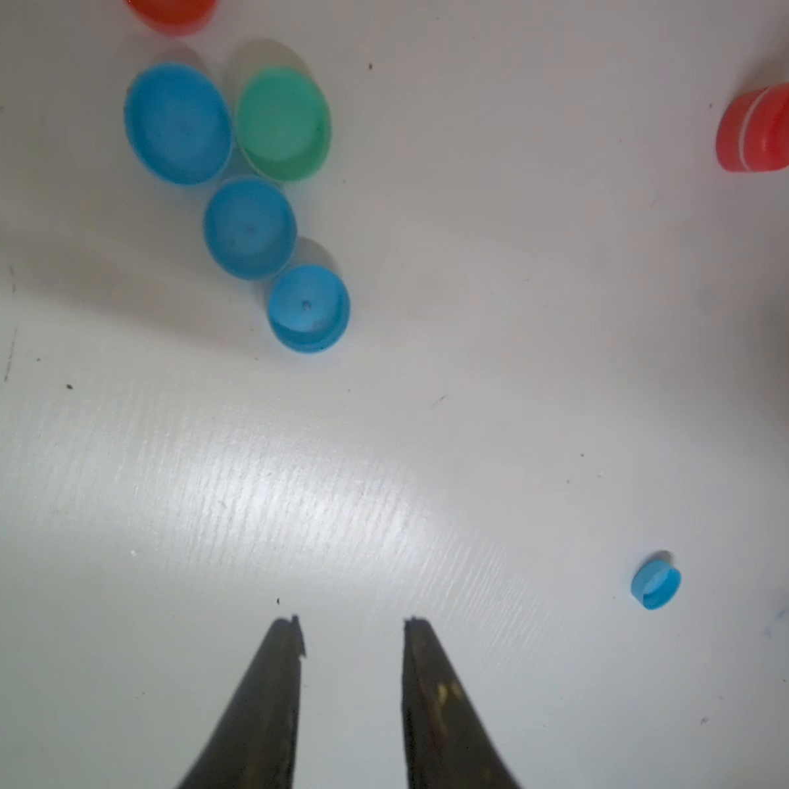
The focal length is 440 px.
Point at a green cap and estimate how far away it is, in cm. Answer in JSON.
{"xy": [284, 123], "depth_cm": 12.2}
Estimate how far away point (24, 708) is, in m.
0.161
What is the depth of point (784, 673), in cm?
33.1
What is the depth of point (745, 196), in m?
0.179
